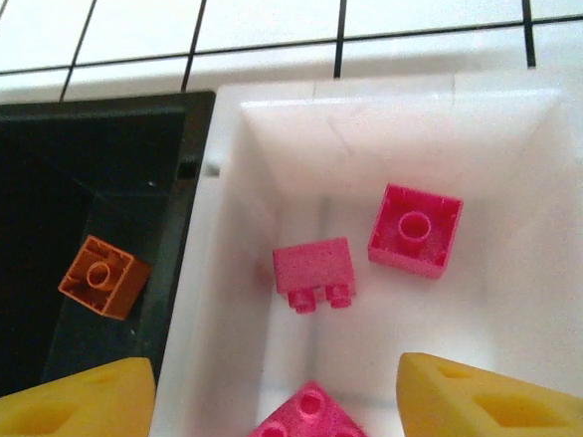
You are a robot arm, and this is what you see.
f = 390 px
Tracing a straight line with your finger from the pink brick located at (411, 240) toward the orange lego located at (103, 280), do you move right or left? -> Left
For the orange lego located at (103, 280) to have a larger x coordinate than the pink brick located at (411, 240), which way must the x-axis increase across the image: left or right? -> Left
